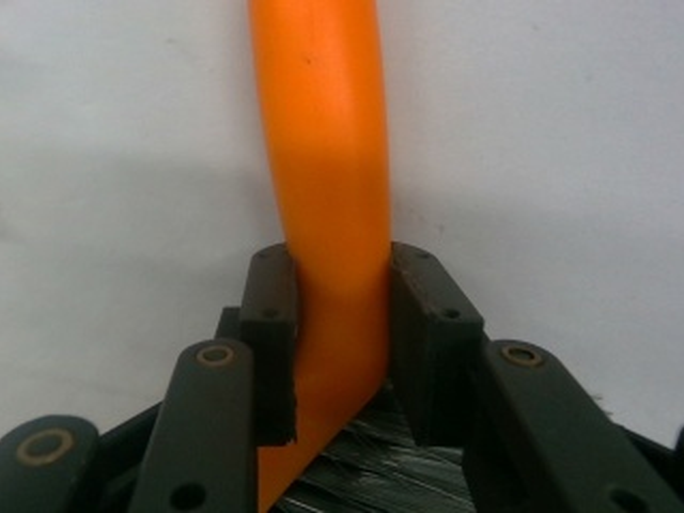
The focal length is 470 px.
nearer of the orange handle at pixel (323, 161) and pixel (591, 268): orange handle at pixel (323, 161)
depth of the dark bristles at pixel (370, 482) (millimetres): 98
distance from camera to pixel (522, 221) (millimetres): 110
point-to-point distance the orange handle at pixel (323, 161)–pixel (591, 268) (millimetres): 70
deeper object, pixel (116, 259) vs pixel (300, 114): pixel (116, 259)
